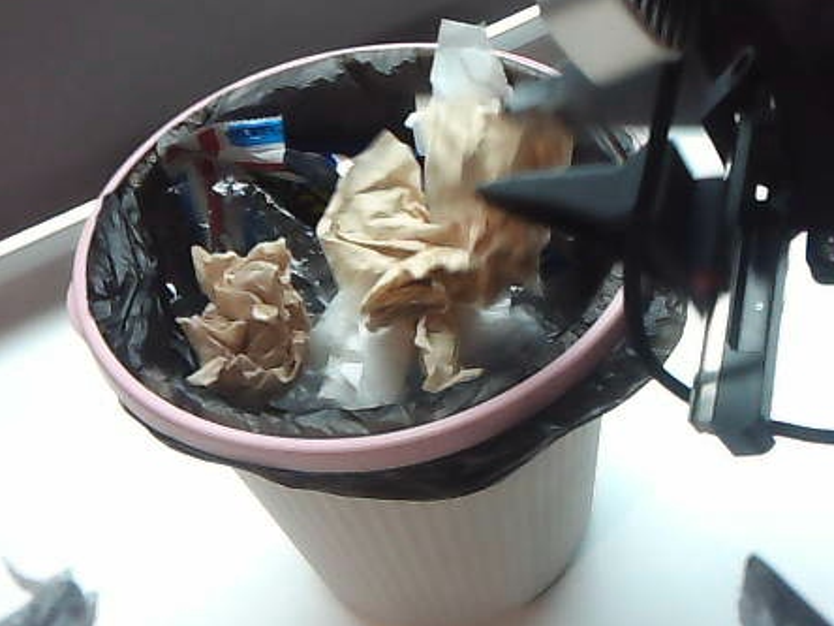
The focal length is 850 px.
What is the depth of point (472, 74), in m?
0.427
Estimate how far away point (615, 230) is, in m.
0.244
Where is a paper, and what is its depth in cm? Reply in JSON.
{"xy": [247, 339], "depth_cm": 32.4}
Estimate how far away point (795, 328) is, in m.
0.629
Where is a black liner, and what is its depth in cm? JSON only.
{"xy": [335, 100], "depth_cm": 44.6}
